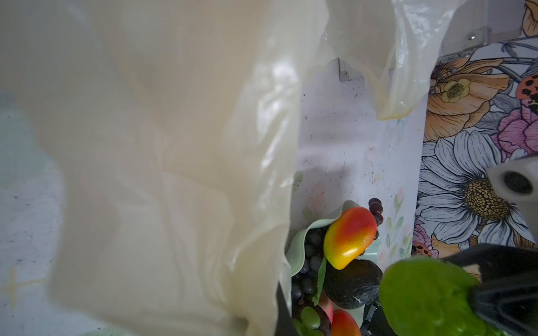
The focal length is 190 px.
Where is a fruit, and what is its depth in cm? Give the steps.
Location: (350, 235)
Endpoints: (326, 258), (372, 214)
Span in the image = √((372 - 326)² + (258 - 214)²) = 64 px
Physical span ≈ 7.9 cm
Depth = focal length × physical span / span in the image = 190 × 7.9 / 64 = 23.5 cm
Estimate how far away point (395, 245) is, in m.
0.530
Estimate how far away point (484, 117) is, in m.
0.506
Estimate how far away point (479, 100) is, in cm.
51.0
